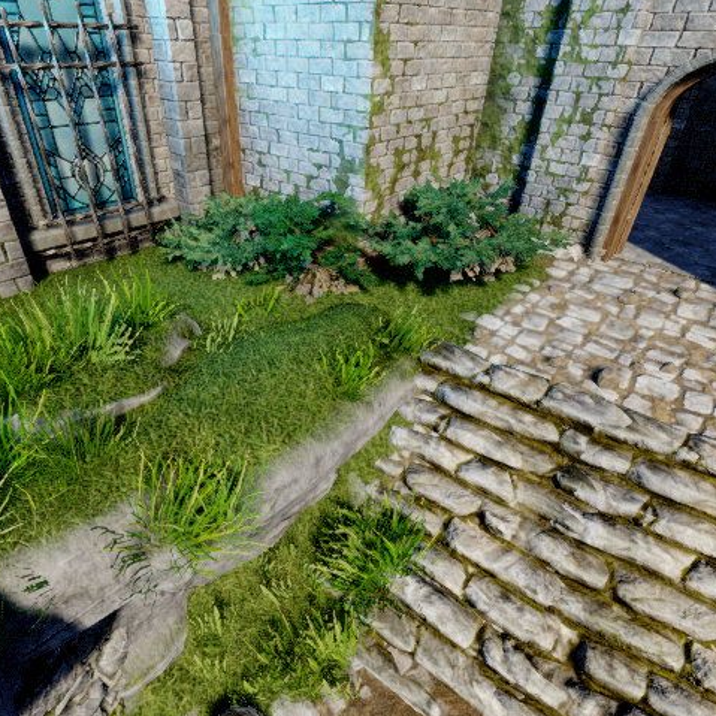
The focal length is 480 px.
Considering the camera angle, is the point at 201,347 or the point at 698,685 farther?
the point at 201,347

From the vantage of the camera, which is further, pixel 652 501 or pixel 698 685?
pixel 652 501

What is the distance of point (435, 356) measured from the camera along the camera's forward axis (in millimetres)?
6152

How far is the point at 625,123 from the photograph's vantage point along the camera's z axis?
23.5ft

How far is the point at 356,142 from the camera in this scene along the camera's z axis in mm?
6596

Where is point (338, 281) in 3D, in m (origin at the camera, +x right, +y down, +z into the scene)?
(-0.32, -1.12, 7.13)

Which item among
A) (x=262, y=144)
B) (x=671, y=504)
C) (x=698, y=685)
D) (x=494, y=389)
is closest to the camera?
(x=698, y=685)

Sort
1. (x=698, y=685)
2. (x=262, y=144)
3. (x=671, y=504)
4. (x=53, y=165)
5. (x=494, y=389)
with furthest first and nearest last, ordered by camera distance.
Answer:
1. (x=262, y=144)
2. (x=53, y=165)
3. (x=494, y=389)
4. (x=671, y=504)
5. (x=698, y=685)

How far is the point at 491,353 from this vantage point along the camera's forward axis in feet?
20.6

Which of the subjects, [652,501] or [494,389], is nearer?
[652,501]

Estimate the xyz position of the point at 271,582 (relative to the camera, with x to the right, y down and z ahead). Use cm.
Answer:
(-96, 245, 509)

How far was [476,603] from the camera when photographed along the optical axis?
472cm

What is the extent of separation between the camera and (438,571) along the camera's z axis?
193 inches

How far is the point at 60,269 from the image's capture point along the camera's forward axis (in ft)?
22.2

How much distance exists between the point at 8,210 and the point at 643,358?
8.02m

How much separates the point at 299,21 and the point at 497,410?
18.5ft

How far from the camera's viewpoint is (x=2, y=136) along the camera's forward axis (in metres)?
5.64

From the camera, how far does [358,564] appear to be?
16.1 ft

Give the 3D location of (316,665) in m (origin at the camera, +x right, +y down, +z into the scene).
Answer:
(-0.42, 2.99, 4.55)

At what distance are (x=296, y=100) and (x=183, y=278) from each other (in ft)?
10.0

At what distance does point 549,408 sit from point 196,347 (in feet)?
13.5

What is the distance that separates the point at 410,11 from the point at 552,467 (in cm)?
574

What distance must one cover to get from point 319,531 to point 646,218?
9.10 metres
